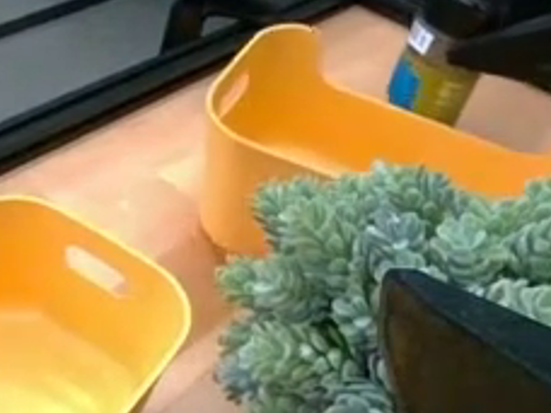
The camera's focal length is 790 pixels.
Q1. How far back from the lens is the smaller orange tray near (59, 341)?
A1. about 335mm

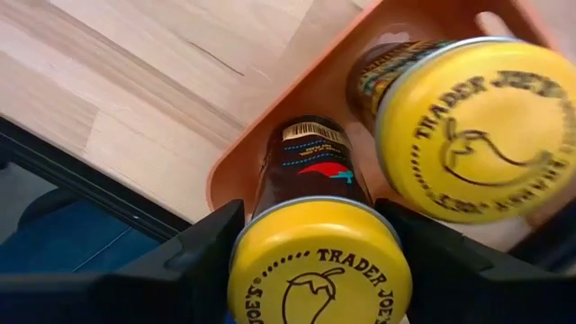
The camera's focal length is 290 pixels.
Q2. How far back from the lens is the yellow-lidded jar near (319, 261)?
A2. about 70mm

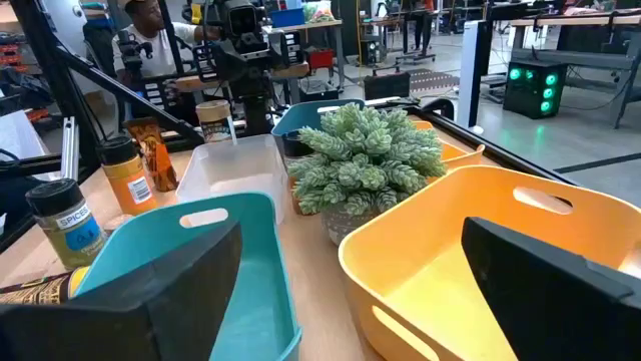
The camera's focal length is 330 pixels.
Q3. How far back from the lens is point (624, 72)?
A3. about 2532mm

